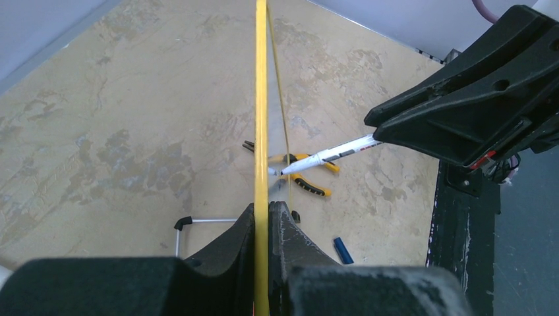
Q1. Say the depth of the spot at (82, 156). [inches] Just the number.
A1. 16.0

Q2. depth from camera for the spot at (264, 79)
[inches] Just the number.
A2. 5.9

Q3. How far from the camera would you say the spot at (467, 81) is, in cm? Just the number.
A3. 18.9

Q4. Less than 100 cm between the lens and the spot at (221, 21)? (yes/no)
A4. Yes.

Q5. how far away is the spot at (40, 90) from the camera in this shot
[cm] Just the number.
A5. 43.8

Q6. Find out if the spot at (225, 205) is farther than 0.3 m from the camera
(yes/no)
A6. Yes.

